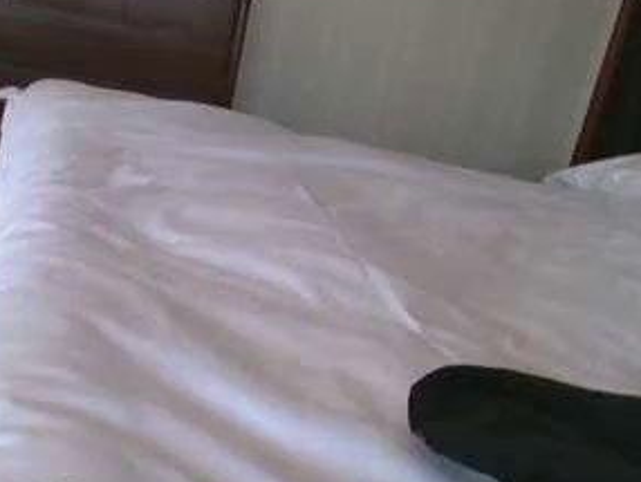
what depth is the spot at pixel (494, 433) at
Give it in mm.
roughly 419 millimeters

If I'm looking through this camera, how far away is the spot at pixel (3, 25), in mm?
roughly 2726 millimeters

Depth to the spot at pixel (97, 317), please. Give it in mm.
roughly 544 millimeters

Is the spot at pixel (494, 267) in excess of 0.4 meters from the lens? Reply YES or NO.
YES

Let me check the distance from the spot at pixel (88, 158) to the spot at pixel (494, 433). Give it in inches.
roughly 27 inches

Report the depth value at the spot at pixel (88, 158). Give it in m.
roughly 1.00 meters

